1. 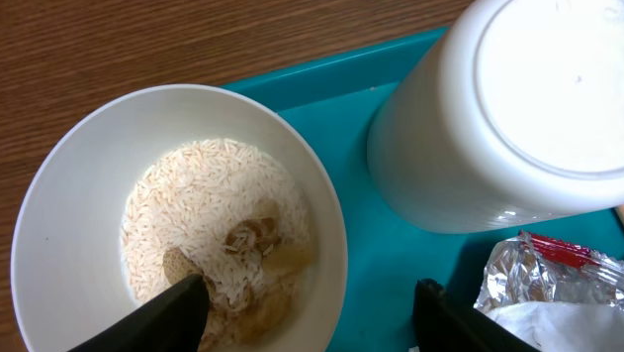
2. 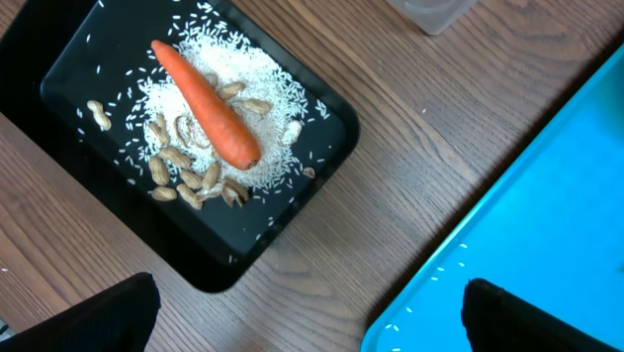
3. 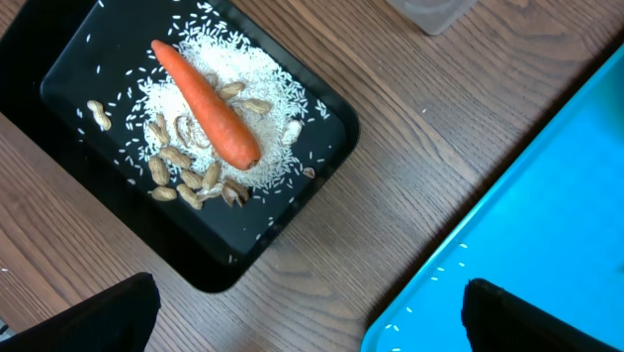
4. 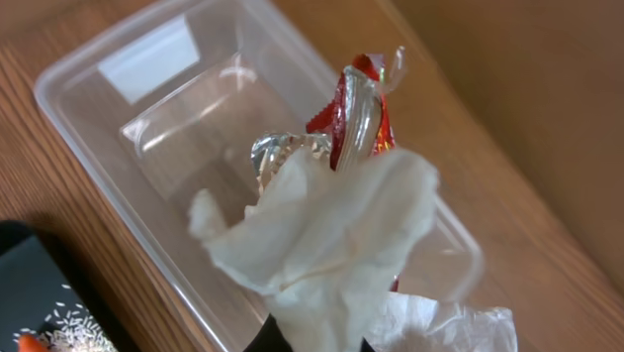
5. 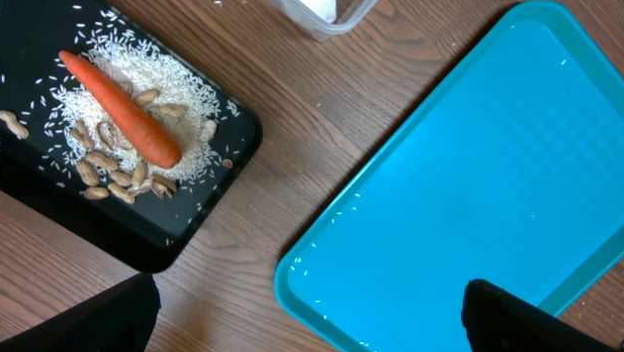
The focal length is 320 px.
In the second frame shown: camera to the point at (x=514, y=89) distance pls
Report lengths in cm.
25.2
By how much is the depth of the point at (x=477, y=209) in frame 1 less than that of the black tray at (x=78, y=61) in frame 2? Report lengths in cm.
19.4
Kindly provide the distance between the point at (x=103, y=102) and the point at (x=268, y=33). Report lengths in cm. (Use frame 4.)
15.9
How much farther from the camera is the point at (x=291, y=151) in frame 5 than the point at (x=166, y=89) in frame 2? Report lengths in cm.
5.2
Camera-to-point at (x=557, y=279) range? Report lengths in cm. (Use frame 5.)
38.3
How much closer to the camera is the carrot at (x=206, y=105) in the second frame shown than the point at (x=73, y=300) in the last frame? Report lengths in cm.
9.8
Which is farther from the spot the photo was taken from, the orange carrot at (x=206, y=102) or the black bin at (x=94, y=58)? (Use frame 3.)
black bin
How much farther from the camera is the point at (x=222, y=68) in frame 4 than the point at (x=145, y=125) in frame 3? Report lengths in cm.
6.3
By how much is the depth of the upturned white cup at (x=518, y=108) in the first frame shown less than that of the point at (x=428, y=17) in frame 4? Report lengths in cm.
30.4
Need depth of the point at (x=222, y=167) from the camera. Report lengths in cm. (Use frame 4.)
32.3
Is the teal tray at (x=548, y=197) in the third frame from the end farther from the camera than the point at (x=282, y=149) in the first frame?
Yes
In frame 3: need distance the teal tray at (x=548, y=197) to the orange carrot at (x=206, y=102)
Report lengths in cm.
27.8
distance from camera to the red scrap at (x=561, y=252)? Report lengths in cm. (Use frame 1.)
13.7
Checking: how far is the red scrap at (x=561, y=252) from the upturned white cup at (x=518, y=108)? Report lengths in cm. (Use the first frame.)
10.6
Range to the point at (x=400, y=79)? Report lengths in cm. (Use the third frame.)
26.1
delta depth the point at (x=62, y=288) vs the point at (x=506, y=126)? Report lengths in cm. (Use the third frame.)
5.3
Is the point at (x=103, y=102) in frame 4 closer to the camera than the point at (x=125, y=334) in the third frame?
No
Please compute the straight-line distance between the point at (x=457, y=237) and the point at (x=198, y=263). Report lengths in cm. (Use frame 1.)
11.8
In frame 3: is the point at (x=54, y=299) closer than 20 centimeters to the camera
No
